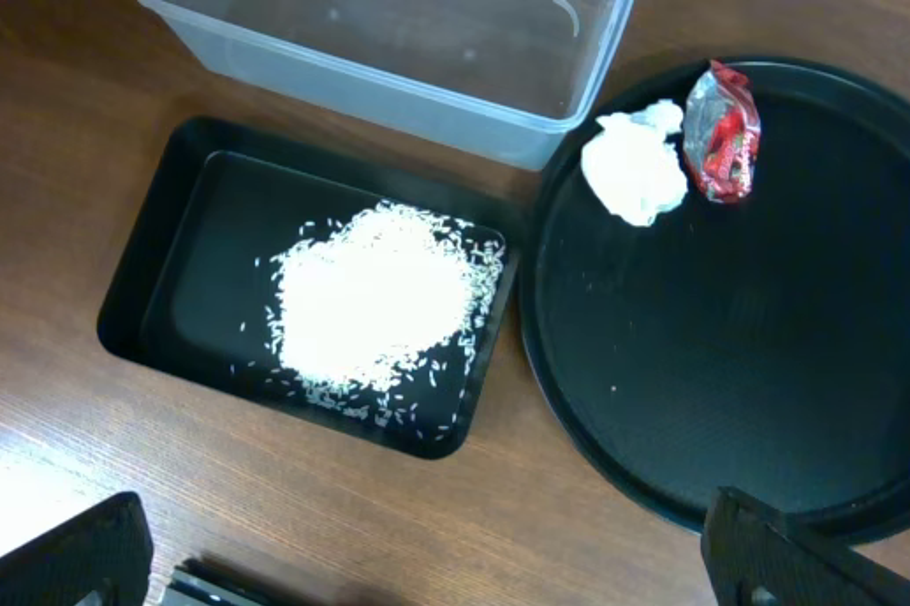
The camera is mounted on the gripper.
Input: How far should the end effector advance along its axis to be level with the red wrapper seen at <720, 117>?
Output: 14.0 in
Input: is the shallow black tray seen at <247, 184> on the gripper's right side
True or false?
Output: False
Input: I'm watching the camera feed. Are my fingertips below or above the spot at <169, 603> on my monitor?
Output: Above
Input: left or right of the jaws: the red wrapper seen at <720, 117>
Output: Right
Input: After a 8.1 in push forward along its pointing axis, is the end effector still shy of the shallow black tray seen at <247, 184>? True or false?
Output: True
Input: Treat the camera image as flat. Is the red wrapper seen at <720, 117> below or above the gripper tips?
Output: Above
